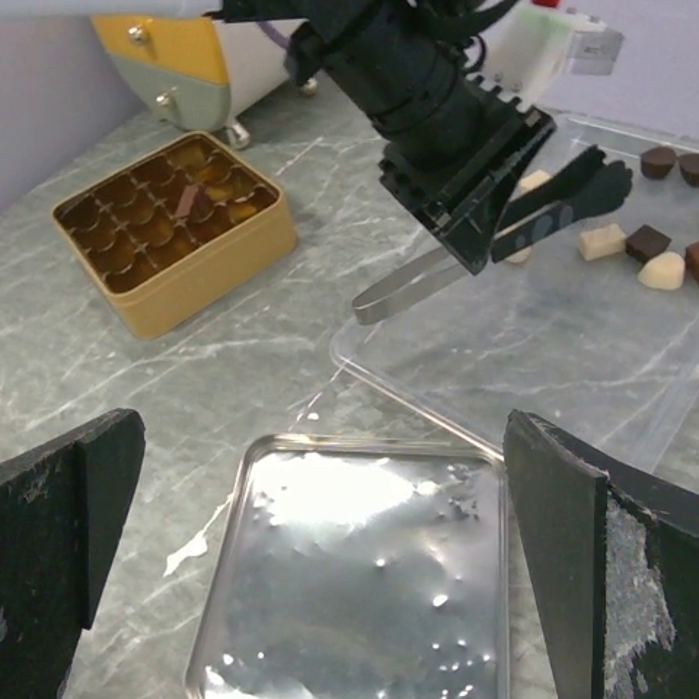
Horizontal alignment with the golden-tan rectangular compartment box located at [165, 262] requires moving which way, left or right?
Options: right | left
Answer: left
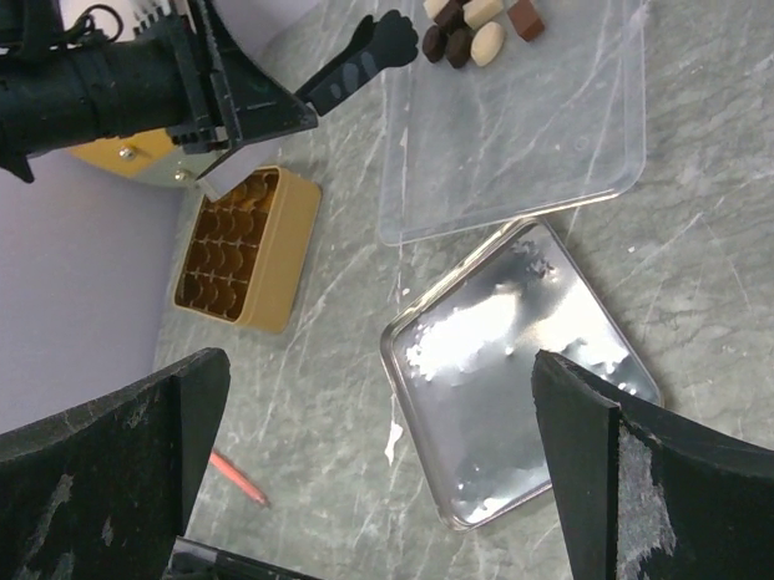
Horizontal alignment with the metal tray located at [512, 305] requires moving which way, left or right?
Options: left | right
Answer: right
